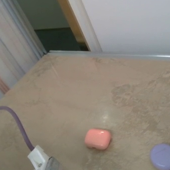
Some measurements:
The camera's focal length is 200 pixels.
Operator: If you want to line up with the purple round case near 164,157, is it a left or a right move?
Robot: Looks like right.
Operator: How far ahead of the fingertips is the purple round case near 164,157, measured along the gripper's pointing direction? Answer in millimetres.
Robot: Roughly 175 mm ahead of the tips.
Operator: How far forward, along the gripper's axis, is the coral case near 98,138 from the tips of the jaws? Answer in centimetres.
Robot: That'd be 25.1 cm.
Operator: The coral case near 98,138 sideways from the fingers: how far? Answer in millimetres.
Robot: 29 mm to the right or so.
